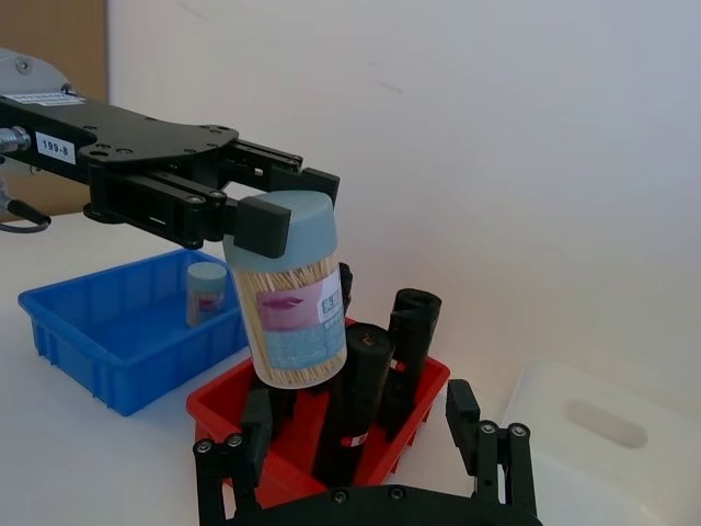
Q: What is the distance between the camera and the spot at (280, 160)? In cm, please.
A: 21.0 cm
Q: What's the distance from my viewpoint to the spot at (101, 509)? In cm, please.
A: 34.4 cm
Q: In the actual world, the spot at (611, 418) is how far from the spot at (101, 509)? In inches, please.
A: 19.1 in
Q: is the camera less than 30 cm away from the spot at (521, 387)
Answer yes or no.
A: no
